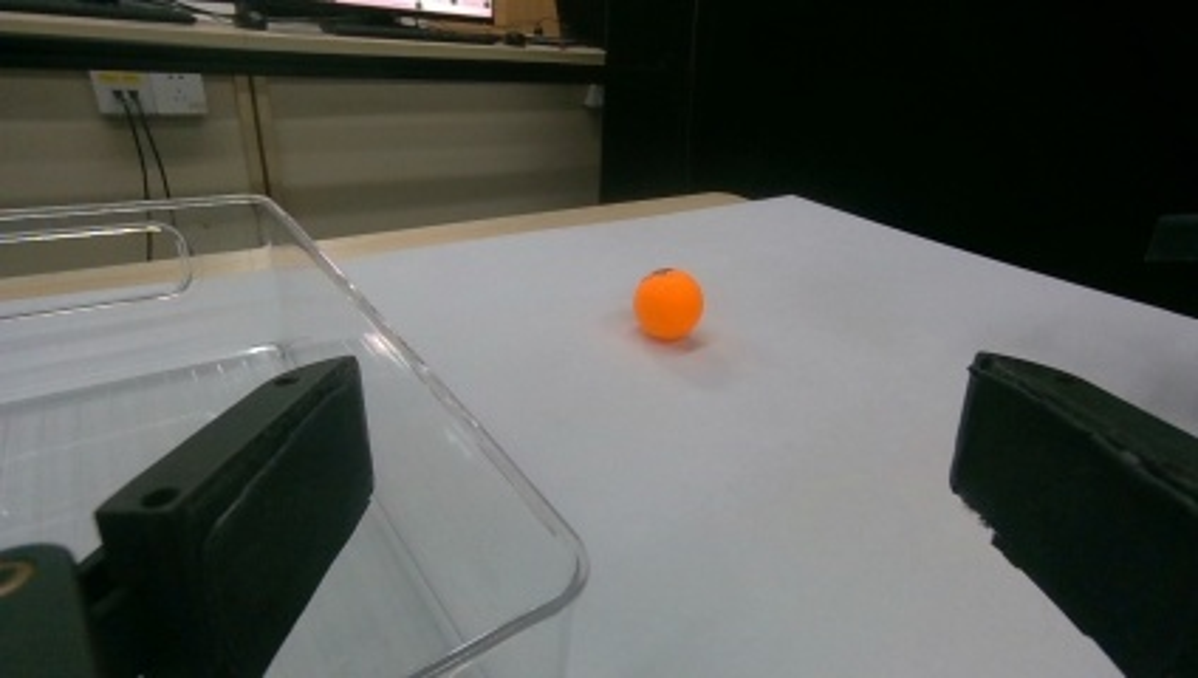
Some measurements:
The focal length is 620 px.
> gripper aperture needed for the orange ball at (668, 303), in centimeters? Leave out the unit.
3.8
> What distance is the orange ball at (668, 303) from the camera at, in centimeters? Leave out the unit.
33.6
